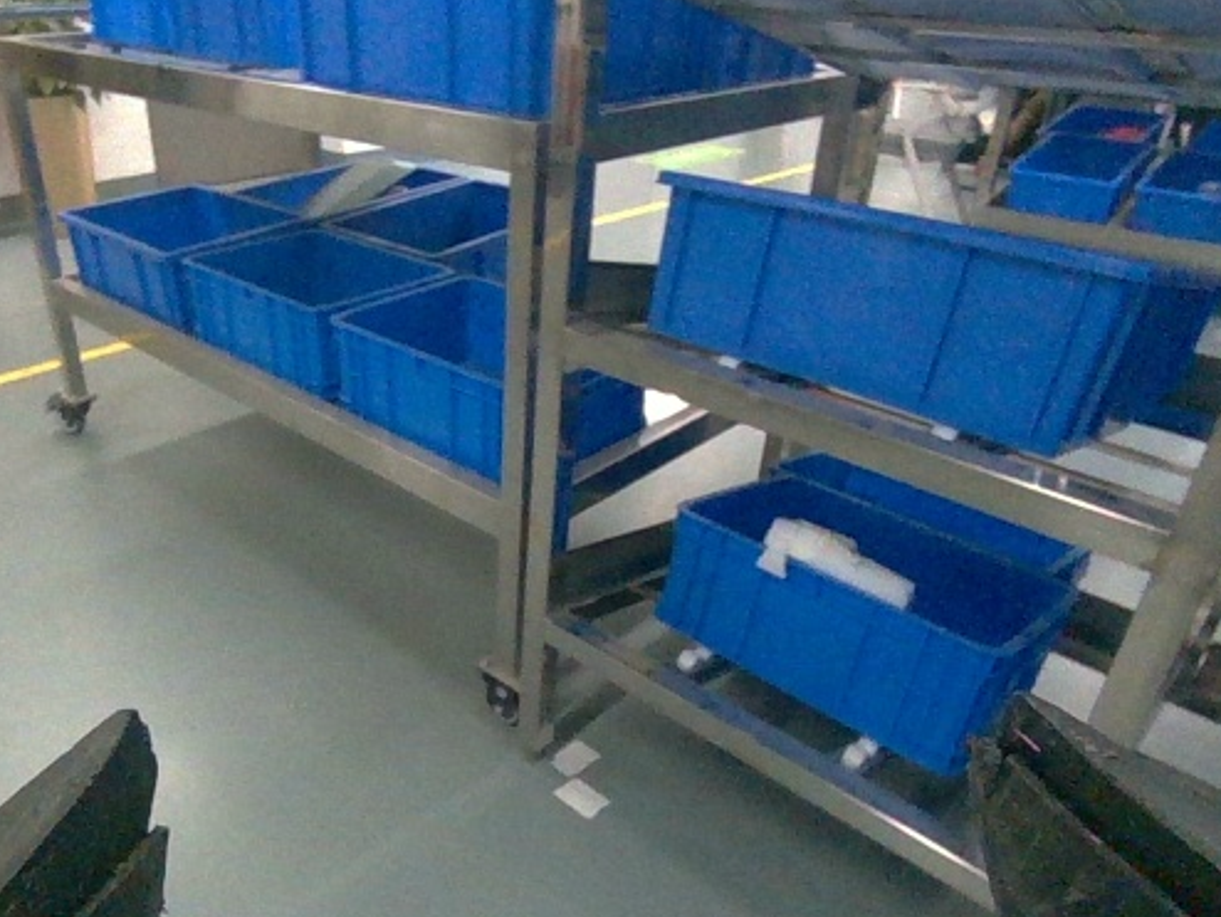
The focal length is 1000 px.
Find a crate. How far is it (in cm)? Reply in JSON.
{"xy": [918, 678], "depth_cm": 111.1}
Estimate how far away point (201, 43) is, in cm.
177.1
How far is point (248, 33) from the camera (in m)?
1.634
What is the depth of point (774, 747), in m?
1.151
